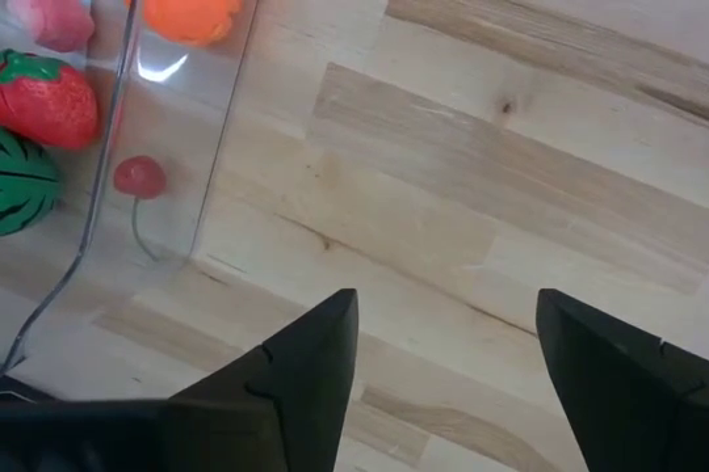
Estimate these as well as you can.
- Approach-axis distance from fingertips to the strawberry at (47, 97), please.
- 11.8 cm
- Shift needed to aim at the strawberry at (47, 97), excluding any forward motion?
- left by 19.0 cm / up by 4.6 cm
